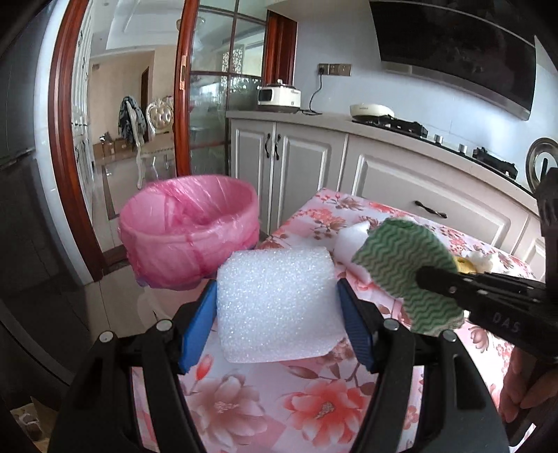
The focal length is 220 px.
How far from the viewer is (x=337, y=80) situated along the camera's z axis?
1.146 m

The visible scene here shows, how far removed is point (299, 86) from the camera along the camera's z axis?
1351mm

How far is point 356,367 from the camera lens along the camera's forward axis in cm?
18.3

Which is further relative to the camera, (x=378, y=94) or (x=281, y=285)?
(x=378, y=94)

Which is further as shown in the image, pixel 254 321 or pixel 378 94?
pixel 378 94

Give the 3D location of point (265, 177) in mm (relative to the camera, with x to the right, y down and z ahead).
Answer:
(-73, -278, 1127)

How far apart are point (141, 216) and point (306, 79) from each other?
150.1cm

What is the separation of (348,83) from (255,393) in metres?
1.526

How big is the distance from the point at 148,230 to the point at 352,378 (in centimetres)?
40.8

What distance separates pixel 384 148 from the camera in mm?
644

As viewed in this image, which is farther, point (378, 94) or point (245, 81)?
point (245, 81)

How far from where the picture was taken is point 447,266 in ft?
0.429

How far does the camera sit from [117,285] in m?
0.926

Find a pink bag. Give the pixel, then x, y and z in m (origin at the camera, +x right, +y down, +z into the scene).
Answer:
(188, 223), at (-0.201, -0.013, 0.453)

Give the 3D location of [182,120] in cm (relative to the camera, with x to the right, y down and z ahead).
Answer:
(-55.9, -63.5, 104.8)

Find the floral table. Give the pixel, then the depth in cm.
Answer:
(279, 401), 15.2 cm

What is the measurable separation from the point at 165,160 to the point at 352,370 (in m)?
3.432

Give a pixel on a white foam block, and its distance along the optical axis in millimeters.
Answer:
[279,314], 105 millimeters

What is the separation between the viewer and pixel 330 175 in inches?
33.41

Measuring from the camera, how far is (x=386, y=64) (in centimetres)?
80.8
